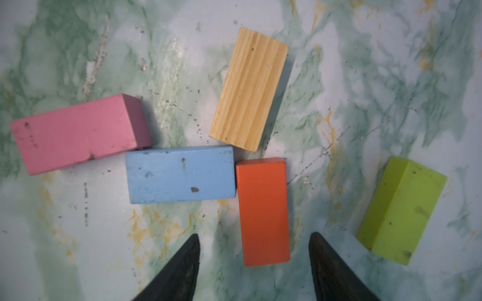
the pink block @ column 78, row 133 distance to camera = 9.0 cm
grip width for the light blue block @ column 181, row 174 = 2.9 cm
width of the orange block @ column 262, row 211 = 2.9 cm
the wooden block @ column 249, row 88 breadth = 2.8 cm
the wooden block @ column 249, row 88 depth estimate = 9.5 cm
the green block @ column 401, row 211 distance from viewpoint = 10.6 cm
